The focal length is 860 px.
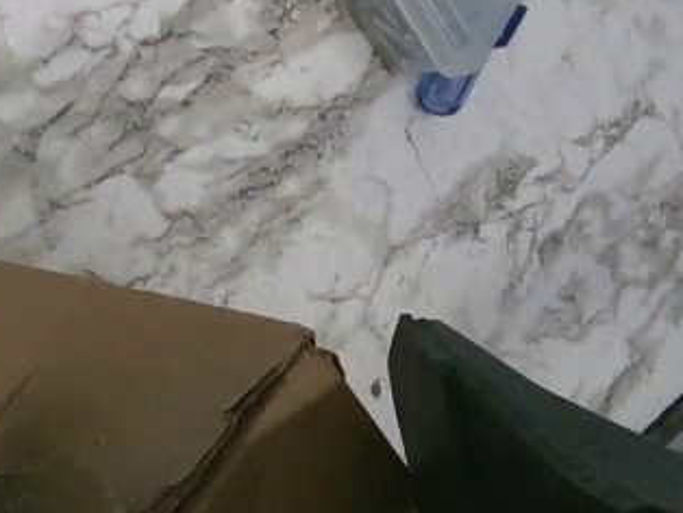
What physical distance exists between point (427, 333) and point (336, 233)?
0.25 meters

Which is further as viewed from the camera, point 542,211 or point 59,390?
point 542,211

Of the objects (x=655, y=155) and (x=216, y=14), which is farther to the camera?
(x=655, y=155)

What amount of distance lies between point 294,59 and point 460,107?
9.4 centimetres

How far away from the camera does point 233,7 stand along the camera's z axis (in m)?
0.34

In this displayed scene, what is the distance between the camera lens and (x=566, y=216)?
1.714 ft

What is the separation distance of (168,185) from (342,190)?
0.09m

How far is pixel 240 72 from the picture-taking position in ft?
1.12

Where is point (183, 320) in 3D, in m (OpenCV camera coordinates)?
(-0.028, 0.012, 0.152)

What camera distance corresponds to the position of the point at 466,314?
0.46 m

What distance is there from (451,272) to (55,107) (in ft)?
0.76

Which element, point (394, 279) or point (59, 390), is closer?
point (59, 390)

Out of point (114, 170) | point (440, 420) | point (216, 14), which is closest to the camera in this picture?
point (440, 420)

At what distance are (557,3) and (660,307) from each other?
23.0 centimetres

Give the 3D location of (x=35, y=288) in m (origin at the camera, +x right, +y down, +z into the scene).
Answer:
(-0.071, 0.007, 0.191)

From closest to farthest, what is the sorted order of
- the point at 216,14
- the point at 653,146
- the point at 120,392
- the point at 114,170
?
the point at 120,392, the point at 114,170, the point at 216,14, the point at 653,146

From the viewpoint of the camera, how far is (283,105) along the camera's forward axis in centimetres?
35.9

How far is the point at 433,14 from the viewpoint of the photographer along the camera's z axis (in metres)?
0.36

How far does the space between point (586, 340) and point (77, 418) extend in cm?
44.8

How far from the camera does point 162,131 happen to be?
31.6 centimetres

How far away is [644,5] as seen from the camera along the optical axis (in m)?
0.58

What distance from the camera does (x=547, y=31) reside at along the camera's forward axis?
499mm

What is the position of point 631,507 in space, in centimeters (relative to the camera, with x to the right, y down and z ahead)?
(2.3, 2.0, 7.2)
